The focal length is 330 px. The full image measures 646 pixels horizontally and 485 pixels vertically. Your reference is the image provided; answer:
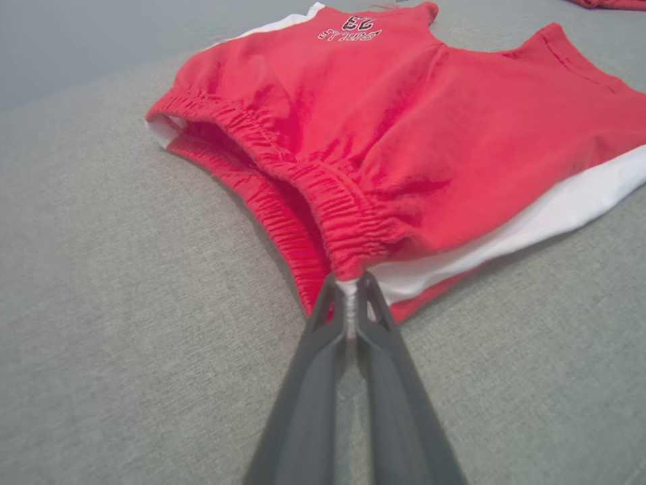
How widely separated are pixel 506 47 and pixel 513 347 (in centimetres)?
30.1

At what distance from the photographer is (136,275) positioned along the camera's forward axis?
0.164 m

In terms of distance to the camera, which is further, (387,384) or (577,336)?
(577,336)

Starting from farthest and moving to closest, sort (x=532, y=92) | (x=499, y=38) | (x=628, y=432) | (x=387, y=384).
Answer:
(x=499, y=38) → (x=532, y=92) → (x=628, y=432) → (x=387, y=384)

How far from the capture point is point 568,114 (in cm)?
21.1

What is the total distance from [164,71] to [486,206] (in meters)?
0.306

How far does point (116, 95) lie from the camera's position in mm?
288

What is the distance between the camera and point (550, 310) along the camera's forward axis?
5.64 inches

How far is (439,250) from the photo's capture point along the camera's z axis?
0.137 meters

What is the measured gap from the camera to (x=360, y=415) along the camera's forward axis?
12.2cm

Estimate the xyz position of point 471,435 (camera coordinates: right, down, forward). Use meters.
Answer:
(0.057, 0.074, 0.117)

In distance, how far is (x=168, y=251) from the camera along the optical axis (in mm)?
171

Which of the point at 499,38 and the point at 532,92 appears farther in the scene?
the point at 499,38

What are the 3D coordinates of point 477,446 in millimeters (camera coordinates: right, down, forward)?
(58, 78, 115)

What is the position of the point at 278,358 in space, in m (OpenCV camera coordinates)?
(-0.018, 0.048, 0.136)

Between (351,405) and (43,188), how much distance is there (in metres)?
0.220

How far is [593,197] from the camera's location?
17.1 centimetres

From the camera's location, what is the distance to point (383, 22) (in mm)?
316

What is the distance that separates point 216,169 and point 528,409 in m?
0.194

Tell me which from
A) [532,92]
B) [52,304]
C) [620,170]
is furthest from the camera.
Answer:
[532,92]

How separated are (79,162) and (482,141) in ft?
0.831

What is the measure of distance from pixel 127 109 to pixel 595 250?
1.079 feet

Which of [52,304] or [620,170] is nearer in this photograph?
[52,304]
